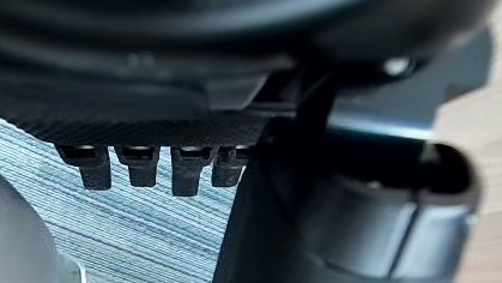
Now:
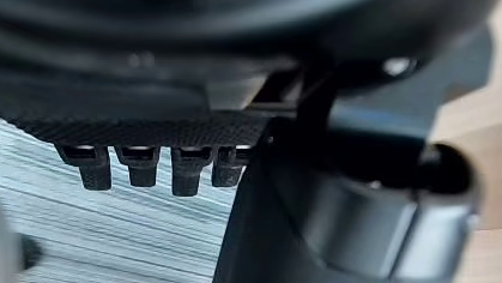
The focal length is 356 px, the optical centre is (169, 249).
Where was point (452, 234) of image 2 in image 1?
on the gripper
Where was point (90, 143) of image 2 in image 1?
on the gripper
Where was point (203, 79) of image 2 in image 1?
on the gripper
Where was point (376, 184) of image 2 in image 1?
on the gripper
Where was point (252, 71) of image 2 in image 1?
on the gripper
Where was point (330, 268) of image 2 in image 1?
on the gripper
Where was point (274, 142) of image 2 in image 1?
on the gripper
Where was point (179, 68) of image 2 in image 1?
on the gripper
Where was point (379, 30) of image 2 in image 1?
on the gripper
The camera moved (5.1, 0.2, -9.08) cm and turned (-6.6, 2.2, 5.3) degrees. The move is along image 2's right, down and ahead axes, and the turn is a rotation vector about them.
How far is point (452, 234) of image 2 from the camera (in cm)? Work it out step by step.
Same point in image 1: it moves with the camera, so can't triangulate
Estimated depth ≈ 4.4 cm
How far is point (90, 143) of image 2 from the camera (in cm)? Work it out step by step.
Same point in image 1: it moves with the camera, so can't triangulate
Estimated depth ≈ 8.9 cm
